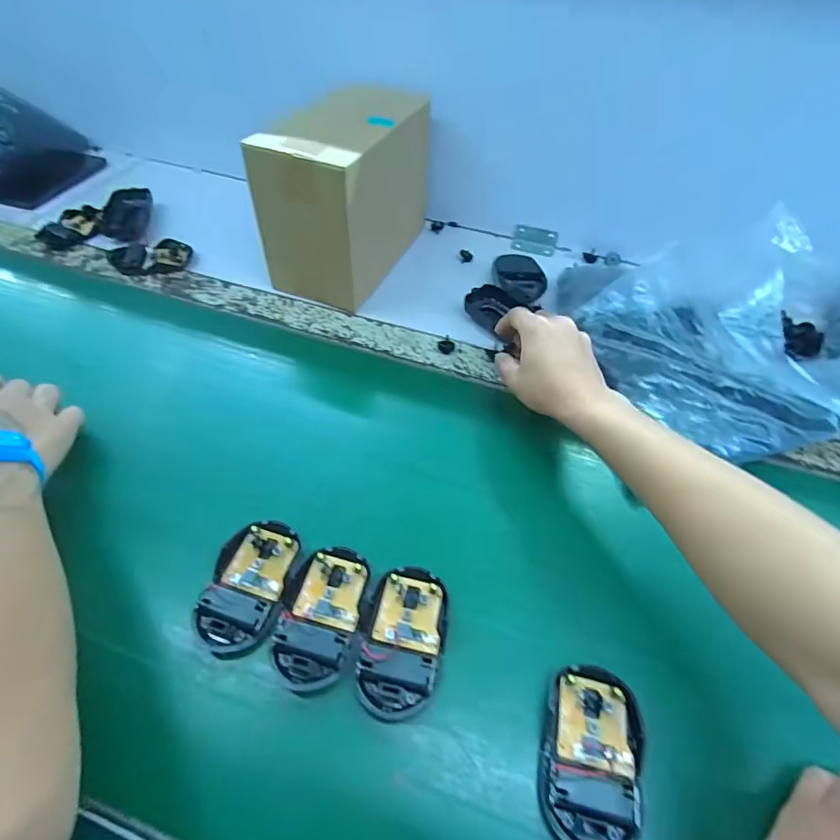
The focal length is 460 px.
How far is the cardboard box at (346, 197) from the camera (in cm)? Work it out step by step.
Edges: (350, 85), (349, 312)
Physical size: about 27.3 cm
Size in the image = sqrt((350 - 349)^2 + (312 - 85)^2) = 227 px
Depth = focal length * physical size / size in the image = 460 * 27.3 / 227 = 55.3 cm
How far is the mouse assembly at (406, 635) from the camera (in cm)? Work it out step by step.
Edges: (418, 568), (386, 722)
Physical size: about 11.1 cm
Size in the image = sqrt((418 - 386)^2 + (722 - 568)^2) = 157 px
Depth = focal length * physical size / size in the image = 460 * 11.1 / 157 = 32.5 cm
